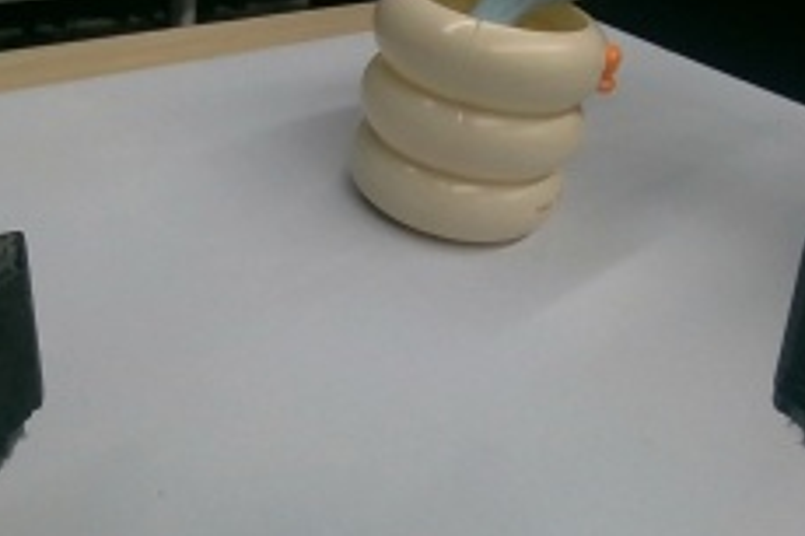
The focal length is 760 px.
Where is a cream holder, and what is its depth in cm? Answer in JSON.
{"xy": [477, 85], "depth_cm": 30.1}
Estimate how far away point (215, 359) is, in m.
0.263
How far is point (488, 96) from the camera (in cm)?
30.3
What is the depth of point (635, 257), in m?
0.367
